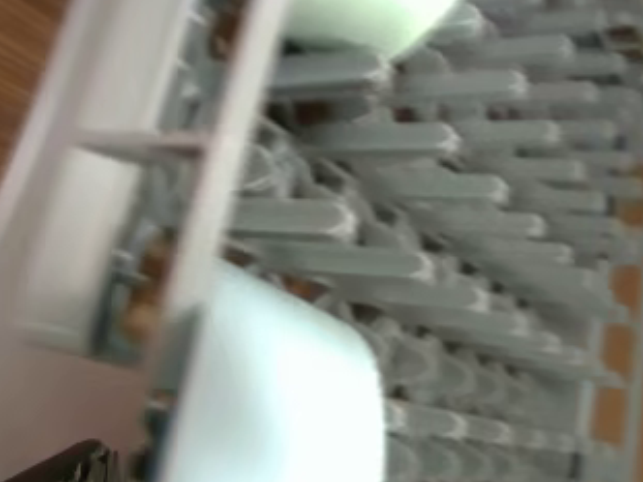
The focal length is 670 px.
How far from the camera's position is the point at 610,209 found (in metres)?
0.567

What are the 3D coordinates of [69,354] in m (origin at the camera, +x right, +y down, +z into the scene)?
(-0.054, 0.025, 0.158)

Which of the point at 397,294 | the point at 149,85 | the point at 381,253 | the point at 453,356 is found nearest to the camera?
the point at 149,85

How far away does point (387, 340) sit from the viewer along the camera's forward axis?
367mm

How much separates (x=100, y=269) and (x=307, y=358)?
56 millimetres

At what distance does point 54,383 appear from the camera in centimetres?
15.8

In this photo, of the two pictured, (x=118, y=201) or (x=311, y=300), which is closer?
(x=118, y=201)

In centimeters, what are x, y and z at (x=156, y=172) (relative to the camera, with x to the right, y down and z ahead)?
(-4.1, -1.7, 18.0)

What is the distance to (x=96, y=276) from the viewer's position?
17.6cm

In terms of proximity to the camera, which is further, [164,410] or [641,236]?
[641,236]

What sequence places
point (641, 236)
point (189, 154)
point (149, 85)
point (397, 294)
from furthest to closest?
point (641, 236) → point (397, 294) → point (149, 85) → point (189, 154)

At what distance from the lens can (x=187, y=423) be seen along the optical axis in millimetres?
135

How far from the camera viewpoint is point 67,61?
0.189 meters

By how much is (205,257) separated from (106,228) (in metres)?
0.038

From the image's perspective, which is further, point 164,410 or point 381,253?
point 381,253

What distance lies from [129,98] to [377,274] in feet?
0.362

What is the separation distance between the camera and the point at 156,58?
0.189 m

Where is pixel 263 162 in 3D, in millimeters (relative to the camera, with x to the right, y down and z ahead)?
(-21, -31, 271)

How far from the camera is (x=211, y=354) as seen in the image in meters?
0.144

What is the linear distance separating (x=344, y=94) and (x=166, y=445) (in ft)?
0.439

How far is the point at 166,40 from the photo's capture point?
0.190 meters

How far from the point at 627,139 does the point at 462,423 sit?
343 mm

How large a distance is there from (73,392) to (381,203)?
9.17 inches
